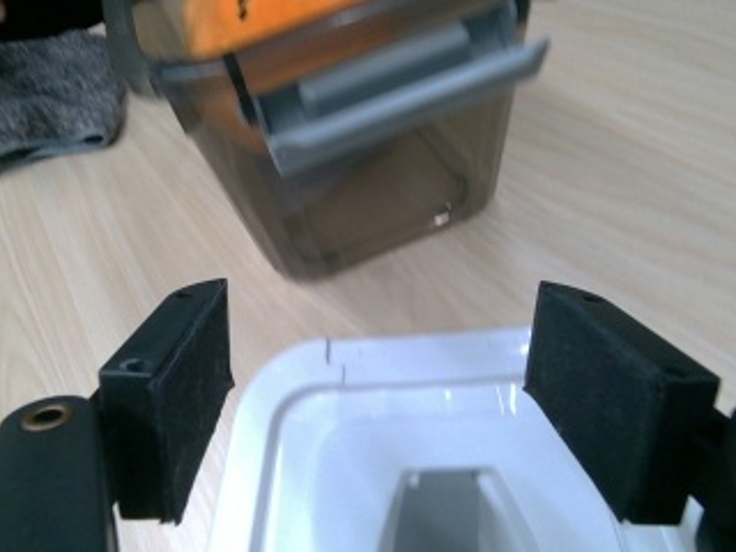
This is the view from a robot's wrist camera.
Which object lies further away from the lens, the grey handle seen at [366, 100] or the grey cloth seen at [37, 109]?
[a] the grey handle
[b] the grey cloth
b

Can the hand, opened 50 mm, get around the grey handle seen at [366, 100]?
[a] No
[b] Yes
b

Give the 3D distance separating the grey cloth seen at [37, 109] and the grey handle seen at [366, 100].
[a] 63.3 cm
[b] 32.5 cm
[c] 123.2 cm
b

